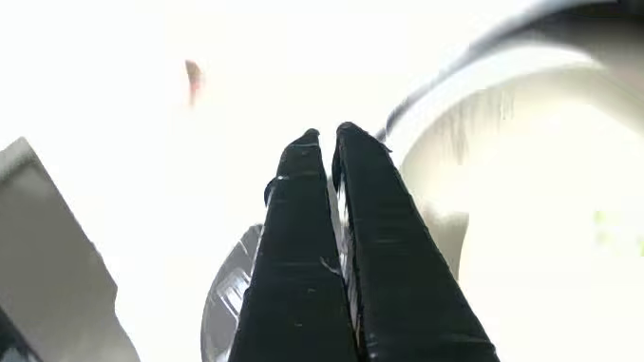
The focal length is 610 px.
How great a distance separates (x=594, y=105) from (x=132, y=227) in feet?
1.324

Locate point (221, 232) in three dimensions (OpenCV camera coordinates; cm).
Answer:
(-9.0, 4.6, 53.6)

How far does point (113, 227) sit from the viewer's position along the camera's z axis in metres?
0.575

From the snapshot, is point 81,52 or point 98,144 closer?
point 98,144

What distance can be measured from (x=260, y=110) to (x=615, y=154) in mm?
317

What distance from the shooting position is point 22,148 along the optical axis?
2.151 feet

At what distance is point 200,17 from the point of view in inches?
26.50

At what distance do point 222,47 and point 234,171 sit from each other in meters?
0.156

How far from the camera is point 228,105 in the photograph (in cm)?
60.5

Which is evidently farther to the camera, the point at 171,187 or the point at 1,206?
the point at 1,206

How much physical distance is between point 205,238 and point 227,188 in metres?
0.052

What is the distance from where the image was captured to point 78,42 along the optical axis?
70.4 centimetres

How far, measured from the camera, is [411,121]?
368mm

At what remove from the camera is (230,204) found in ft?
1.806

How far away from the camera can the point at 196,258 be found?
53.1 centimetres

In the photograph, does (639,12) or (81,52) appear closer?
(639,12)

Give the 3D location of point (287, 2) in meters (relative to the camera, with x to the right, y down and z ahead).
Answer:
(-0.039, -0.192, 0.652)

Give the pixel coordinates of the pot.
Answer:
(628, 287)
